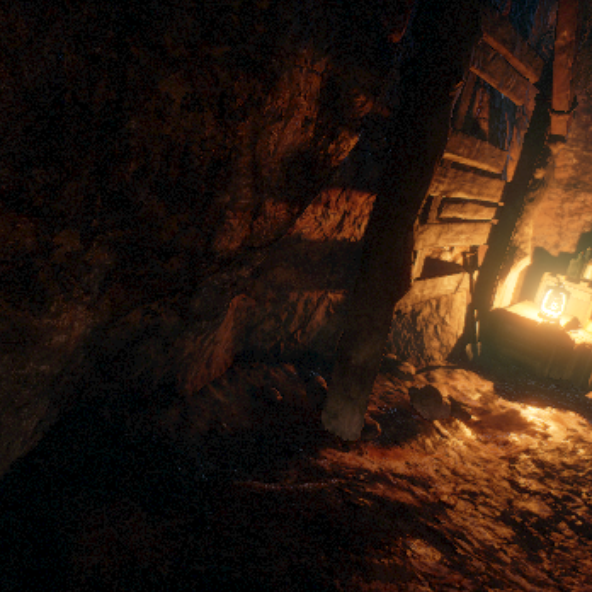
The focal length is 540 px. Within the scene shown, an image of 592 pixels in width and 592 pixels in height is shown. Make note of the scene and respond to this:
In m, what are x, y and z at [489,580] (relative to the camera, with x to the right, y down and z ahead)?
(0.98, 1.45, 3.01)

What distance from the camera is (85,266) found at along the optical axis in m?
2.99

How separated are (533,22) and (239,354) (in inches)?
221

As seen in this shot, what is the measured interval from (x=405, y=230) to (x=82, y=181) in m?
2.15

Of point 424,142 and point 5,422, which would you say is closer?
point 5,422

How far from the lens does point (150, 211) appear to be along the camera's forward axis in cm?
315

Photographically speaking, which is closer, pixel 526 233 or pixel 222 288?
pixel 222 288

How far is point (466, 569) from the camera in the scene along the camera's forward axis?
9.93 feet

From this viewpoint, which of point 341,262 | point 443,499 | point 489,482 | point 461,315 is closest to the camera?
point 443,499

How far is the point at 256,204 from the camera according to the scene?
360 cm

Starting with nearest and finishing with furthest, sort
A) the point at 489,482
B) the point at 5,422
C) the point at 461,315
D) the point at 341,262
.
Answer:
the point at 5,422
the point at 489,482
the point at 341,262
the point at 461,315

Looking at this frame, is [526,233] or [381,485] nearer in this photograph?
[381,485]

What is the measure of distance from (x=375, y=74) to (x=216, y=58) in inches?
50.4

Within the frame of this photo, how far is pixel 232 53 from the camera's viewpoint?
2.86m

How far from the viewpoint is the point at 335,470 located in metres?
3.69

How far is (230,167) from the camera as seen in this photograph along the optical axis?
3.23m

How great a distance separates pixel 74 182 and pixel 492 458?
3.75m

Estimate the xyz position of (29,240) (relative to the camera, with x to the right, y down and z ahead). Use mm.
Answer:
(-1306, -276, 2544)

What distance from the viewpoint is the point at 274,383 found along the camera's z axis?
4.68 m

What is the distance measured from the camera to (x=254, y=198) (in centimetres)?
353

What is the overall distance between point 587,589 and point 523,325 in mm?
3584

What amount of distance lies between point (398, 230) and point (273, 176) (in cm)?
94

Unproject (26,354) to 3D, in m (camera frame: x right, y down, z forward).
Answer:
(-1.41, 0.30, 2.75)
